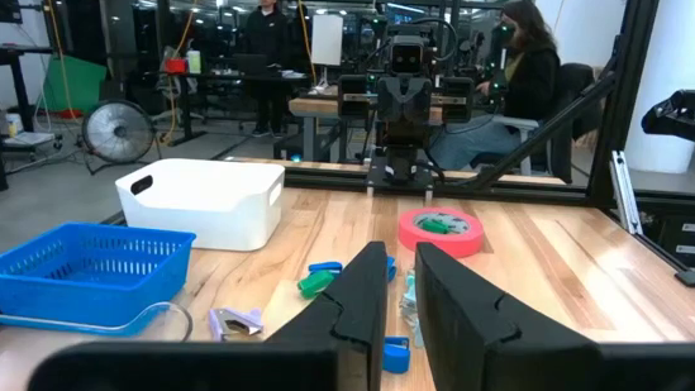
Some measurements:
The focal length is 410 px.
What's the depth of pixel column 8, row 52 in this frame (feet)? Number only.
11.6

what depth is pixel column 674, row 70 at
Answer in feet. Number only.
10.7

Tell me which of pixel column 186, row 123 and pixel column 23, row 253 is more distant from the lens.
pixel column 186, row 123

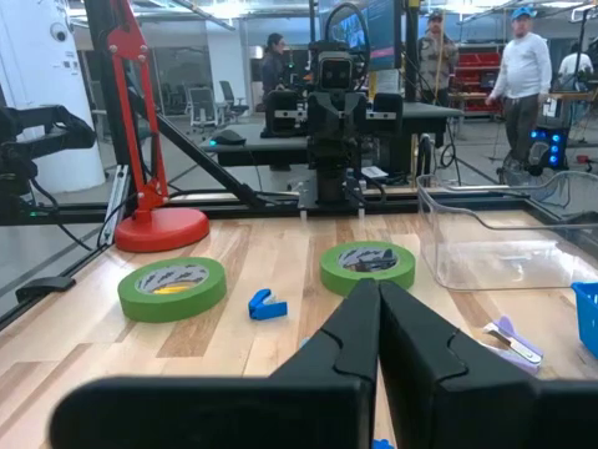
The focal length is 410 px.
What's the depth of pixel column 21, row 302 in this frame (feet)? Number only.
1.7

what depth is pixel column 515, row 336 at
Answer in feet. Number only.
1.2

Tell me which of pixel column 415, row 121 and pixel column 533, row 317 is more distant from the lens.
pixel column 415, row 121

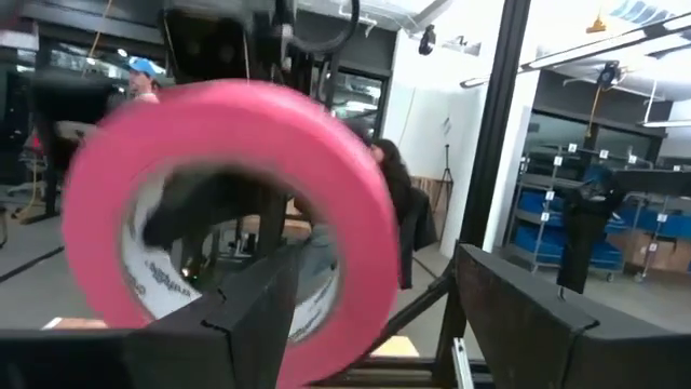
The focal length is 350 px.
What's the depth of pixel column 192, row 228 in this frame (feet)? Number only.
0.5

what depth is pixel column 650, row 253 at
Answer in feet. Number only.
15.7

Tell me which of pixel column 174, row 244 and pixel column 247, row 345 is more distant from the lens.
pixel column 174, row 244

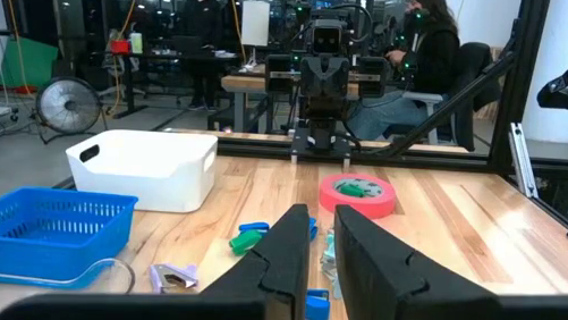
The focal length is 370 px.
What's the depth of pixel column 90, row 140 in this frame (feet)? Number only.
1.9

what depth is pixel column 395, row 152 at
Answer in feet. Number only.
2.5

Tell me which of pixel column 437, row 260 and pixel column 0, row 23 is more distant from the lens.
pixel column 0, row 23

